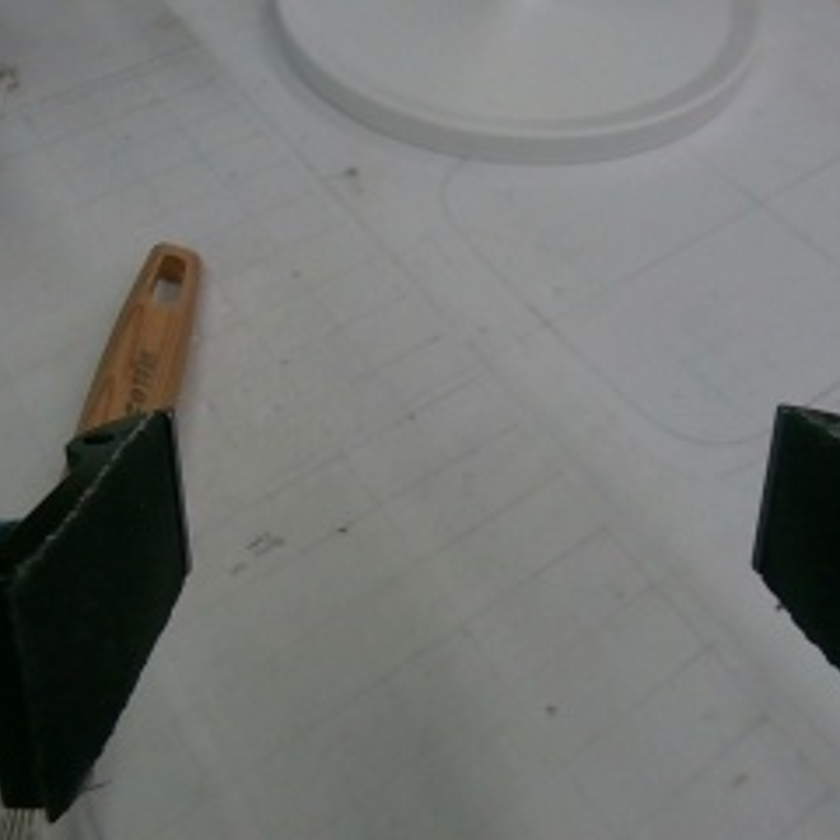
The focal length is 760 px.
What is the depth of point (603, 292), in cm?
24.9
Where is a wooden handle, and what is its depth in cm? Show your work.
Position in the image: (141, 365)
Opposite edges: (113, 331), (183, 355)
Size in pixels = √((183 - 113)² + (355 - 331)²) = 74 px
Actual size ≈ 2.0 cm
Distance from the camera = focal length × actual size / size in pixels = 760 × 2.0 / 74 = 20.5 cm
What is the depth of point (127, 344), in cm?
21.3
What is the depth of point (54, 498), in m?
0.076
